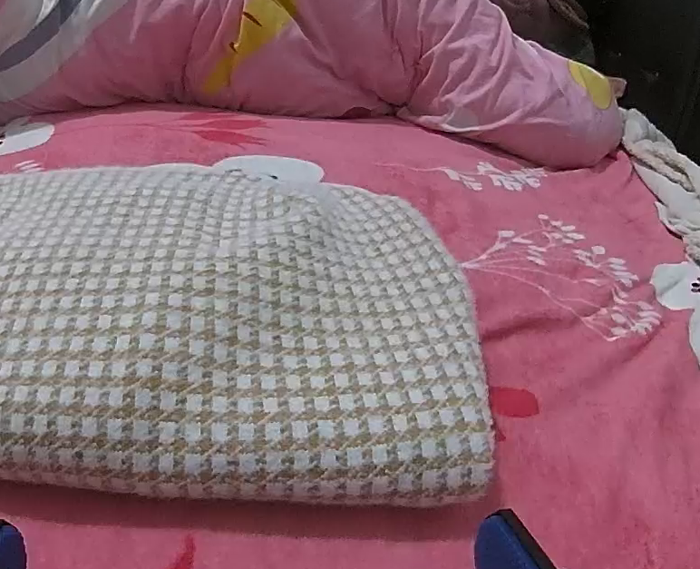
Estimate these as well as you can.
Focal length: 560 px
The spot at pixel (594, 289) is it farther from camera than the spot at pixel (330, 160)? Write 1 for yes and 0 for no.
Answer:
0
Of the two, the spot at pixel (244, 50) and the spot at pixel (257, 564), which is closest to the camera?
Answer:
The spot at pixel (257, 564)
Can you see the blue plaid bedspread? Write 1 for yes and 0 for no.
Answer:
0
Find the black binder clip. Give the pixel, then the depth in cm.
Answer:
No black binder clip in view
